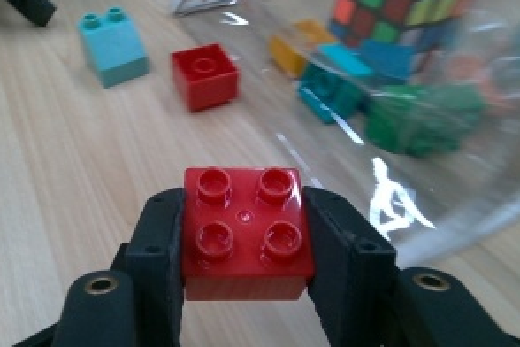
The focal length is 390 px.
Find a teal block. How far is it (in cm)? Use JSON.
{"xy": [114, 48], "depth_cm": 23.3}
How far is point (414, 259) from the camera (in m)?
0.163
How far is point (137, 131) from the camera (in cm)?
21.8
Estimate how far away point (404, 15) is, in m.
0.211
